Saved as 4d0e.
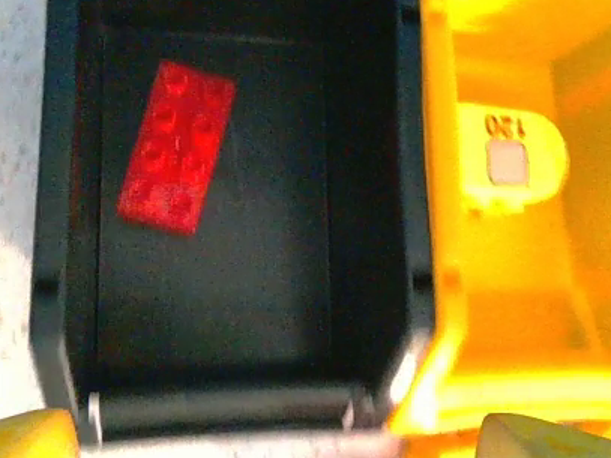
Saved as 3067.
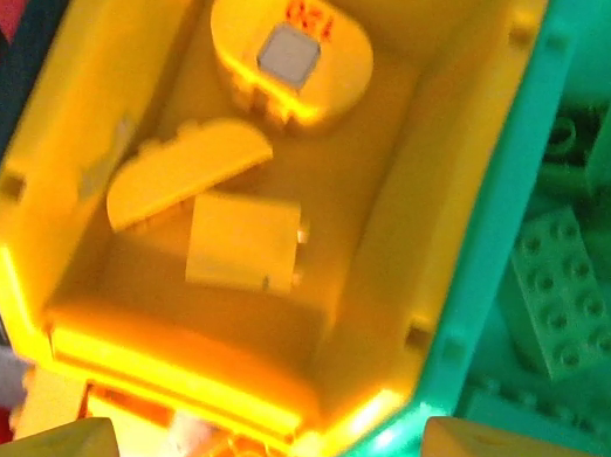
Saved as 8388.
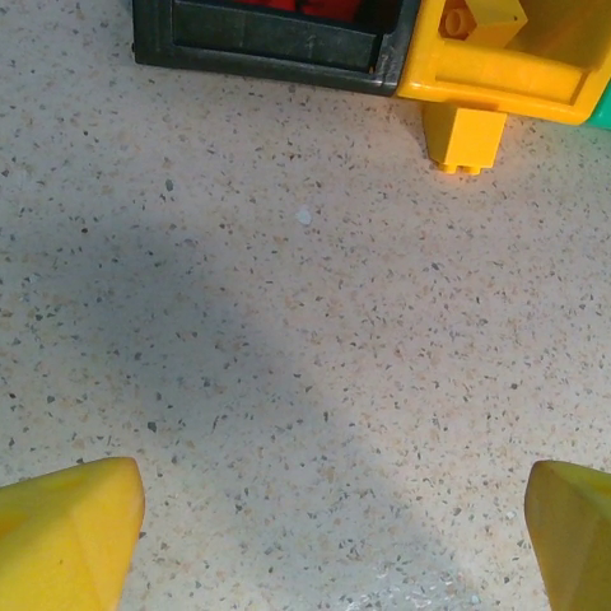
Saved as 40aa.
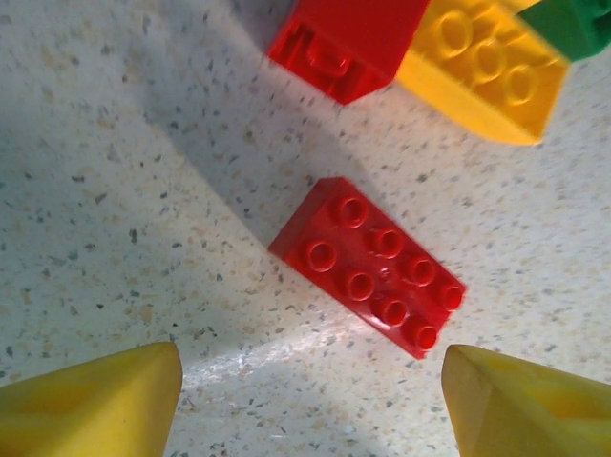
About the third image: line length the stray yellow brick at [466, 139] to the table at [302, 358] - 14.3 centimeters
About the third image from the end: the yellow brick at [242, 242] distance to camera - 16.4 centimeters
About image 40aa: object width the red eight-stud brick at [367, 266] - 3.0 centimeters
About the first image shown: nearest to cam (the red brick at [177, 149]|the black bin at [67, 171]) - the black bin
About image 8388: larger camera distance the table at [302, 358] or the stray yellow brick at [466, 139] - the stray yellow brick
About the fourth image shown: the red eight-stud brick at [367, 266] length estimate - 6.5 centimeters
